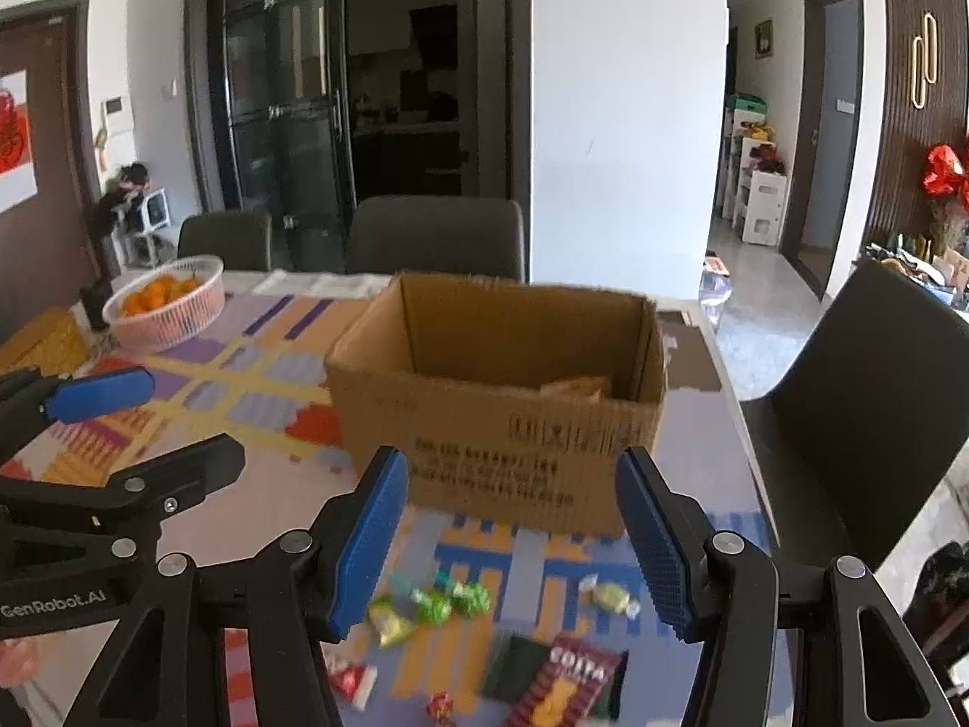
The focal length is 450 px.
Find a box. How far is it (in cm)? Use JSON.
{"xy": [442, 366], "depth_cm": 45.5}
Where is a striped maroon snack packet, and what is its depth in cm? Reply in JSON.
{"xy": [579, 685], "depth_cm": 21.3}
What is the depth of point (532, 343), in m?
0.414
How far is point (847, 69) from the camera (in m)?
2.045
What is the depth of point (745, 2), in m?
3.093
